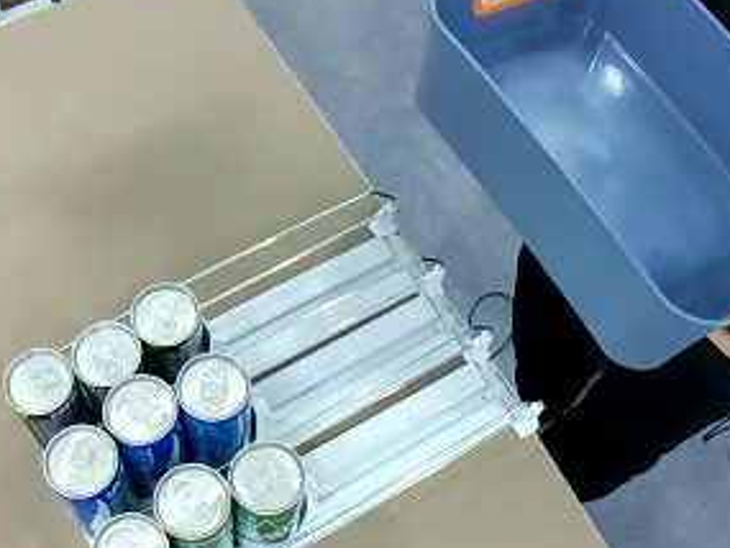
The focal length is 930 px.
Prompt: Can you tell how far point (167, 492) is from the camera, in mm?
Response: 580 mm.

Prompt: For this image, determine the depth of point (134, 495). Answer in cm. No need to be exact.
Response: 66 cm.

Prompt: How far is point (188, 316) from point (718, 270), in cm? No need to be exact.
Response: 38 cm.

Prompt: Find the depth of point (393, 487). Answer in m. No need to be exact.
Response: 0.74 m.

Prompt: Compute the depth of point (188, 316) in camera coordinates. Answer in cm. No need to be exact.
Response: 67 cm.

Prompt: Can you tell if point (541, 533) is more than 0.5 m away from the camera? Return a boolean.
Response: True

